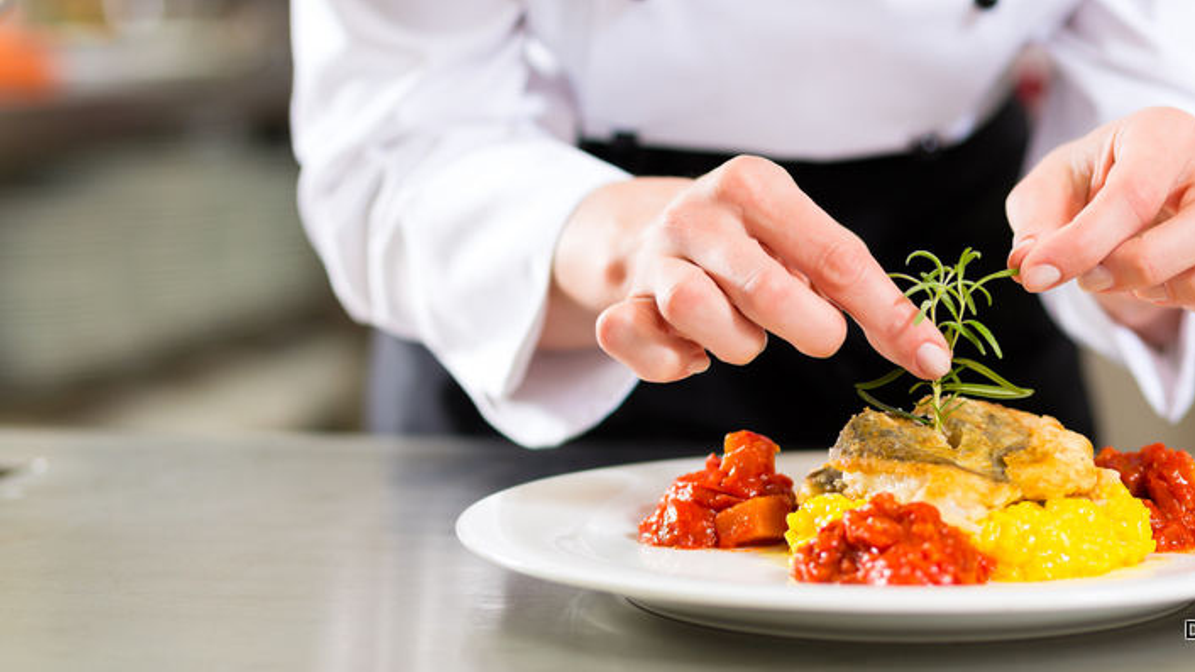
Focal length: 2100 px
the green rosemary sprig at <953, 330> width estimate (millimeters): 48
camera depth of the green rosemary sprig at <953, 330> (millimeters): 693
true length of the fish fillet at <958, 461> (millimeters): 90
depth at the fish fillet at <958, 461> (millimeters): 650
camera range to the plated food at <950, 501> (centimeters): 63.3
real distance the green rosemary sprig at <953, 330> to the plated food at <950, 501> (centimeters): 7.8
